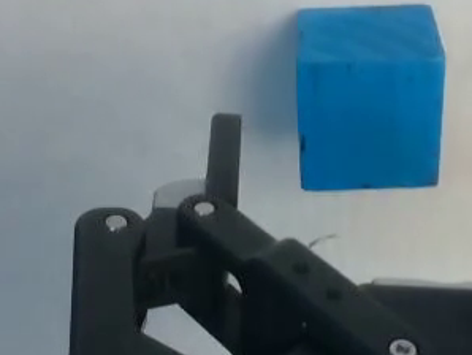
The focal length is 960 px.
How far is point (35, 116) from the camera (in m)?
0.385
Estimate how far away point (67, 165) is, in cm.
39.8
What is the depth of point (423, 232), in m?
0.412
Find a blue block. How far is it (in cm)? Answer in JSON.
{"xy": [369, 95], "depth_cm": 32.3}
